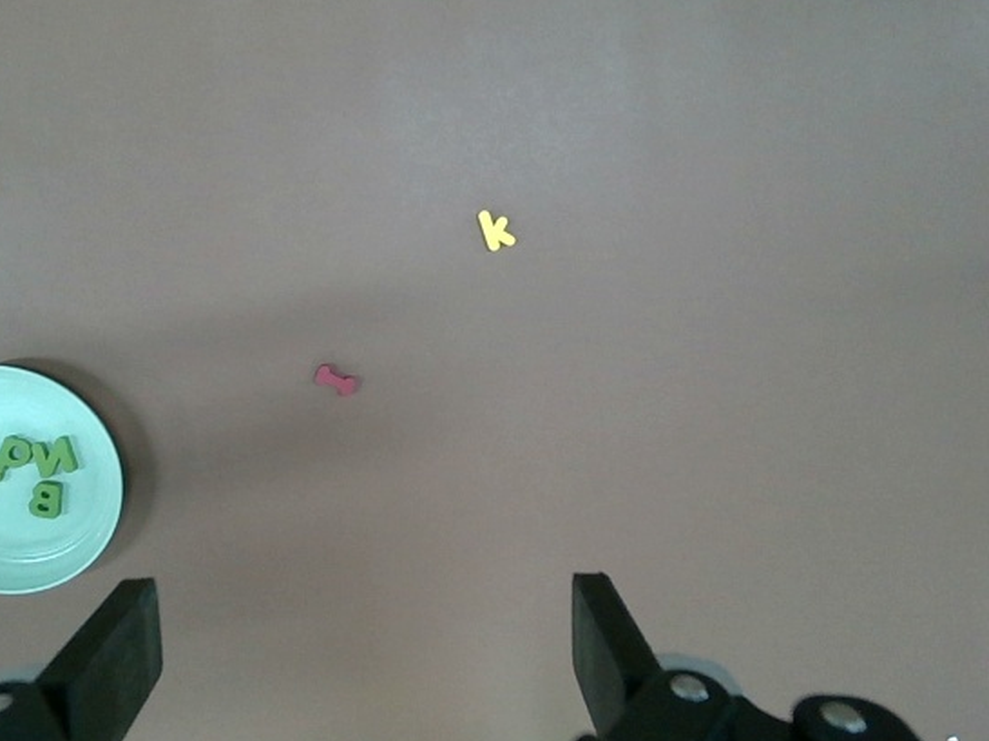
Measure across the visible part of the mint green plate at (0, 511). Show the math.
Actual size: about 19.7 cm
Edge pixels: (0, 366), (0, 593)
Size in the image = 593 - 366 = 227 px
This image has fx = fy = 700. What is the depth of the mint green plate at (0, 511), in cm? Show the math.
Depth = focal length * actual size / size in the image = 700 * 19.7 / 227 = 60.7 cm
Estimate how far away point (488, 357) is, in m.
0.592
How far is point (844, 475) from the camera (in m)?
0.617
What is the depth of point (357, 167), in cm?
56.3
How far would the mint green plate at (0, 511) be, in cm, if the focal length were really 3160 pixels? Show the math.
Depth = focal length * actual size / size in the image = 3160 * 19.7 / 227 = 274.2 cm
